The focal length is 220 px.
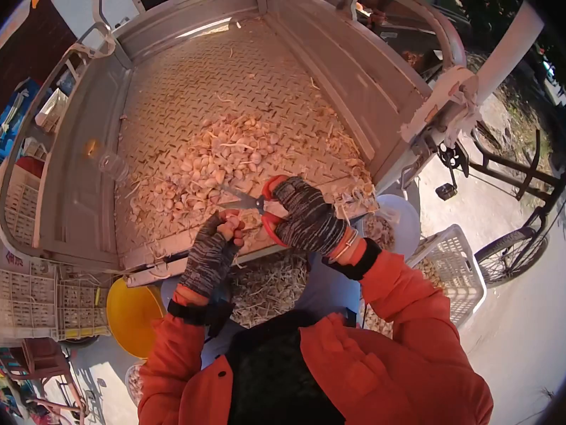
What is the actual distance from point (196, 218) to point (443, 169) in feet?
4.868

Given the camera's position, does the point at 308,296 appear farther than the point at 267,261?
No

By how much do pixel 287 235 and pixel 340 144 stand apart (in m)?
0.334

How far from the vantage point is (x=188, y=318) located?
0.298 metres

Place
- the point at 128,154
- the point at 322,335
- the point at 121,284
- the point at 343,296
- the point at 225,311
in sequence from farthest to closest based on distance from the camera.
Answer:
1. the point at 121,284
2. the point at 128,154
3. the point at 343,296
4. the point at 225,311
5. the point at 322,335

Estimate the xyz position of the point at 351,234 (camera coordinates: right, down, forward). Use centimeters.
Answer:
(10.3, 3.3, 31.5)

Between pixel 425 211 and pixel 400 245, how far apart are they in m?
0.329

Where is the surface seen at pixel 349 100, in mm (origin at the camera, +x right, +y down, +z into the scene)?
(177, -293, 498)

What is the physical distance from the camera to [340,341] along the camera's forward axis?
0.815 ft

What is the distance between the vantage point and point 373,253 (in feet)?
1.009

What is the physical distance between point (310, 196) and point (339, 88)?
42.0 centimetres

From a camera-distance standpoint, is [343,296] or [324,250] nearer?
[324,250]

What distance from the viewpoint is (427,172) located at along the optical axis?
3.566 ft

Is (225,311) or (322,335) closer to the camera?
(322,335)

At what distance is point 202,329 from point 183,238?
24.9 centimetres

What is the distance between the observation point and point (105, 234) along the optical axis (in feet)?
1.571

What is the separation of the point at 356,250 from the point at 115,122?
91.8cm

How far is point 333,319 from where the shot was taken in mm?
309

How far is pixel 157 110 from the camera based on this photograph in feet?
2.070

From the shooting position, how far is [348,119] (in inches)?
20.32

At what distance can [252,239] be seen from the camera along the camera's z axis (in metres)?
0.490

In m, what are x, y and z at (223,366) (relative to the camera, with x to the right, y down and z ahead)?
(-0.085, 0.225, 0.252)

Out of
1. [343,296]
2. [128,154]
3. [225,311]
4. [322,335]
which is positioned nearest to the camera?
[322,335]
